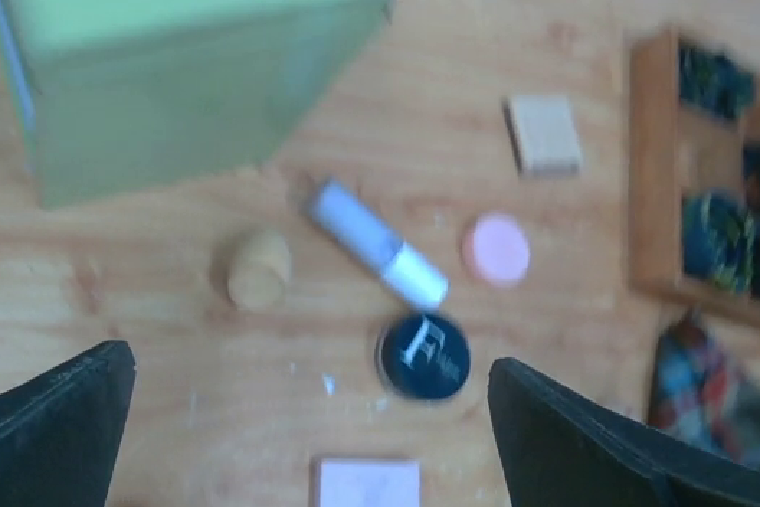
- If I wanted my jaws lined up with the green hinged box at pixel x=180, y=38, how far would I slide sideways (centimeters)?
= left 5.0
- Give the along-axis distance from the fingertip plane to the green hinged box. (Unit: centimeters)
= 13.4
